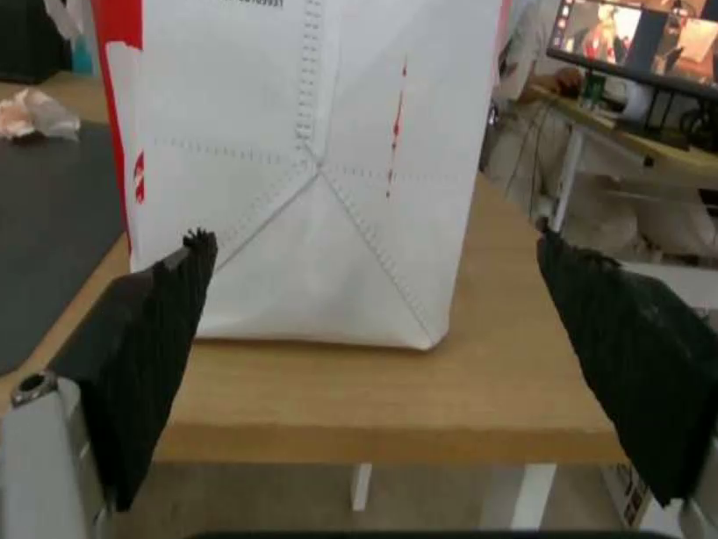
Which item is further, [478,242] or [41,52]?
[41,52]

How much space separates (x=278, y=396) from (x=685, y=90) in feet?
4.185

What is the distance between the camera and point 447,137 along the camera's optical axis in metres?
0.249

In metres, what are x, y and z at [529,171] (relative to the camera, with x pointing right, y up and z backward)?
(0.648, 0.279, -1.633)

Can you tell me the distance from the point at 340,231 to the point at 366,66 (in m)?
0.071

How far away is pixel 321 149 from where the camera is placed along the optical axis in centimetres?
24.0

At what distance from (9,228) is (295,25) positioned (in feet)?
0.968

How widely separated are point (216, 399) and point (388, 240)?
122mm

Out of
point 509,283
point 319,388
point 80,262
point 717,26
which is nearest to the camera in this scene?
point 319,388

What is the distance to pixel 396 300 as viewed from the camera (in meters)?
0.275

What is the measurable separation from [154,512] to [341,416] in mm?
1053

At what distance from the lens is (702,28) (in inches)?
41.51

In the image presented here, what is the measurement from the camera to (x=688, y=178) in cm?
105.8

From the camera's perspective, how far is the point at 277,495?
1.187 metres

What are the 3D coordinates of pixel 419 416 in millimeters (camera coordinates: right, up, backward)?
(36, -65, -257)

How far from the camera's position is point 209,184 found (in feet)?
0.790

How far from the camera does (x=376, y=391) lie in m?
0.268

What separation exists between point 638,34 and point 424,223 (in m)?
1.201

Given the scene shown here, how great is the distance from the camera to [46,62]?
696 mm

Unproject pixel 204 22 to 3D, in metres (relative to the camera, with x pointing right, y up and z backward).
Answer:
(-0.082, 0.098, -0.220)

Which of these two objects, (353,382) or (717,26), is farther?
(717,26)

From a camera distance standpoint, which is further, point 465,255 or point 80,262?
point 465,255

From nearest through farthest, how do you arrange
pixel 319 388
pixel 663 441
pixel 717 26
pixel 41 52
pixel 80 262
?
pixel 663 441, pixel 319 388, pixel 80 262, pixel 41 52, pixel 717 26
